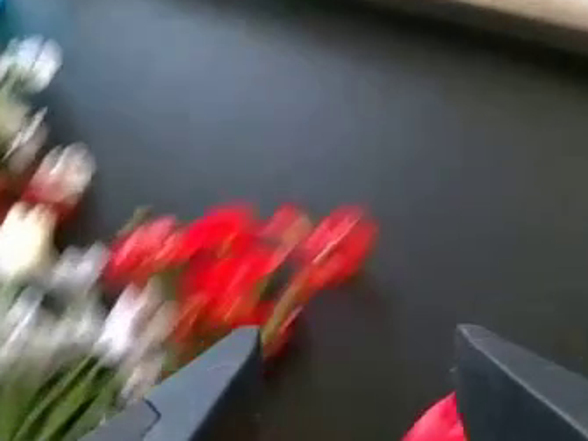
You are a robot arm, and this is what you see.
| fingertips to the red flower at (334,250) along approach axis | 19.2 centimeters |
| gap fingertips the white bloom at (23,239) | 31.4 centimeters |
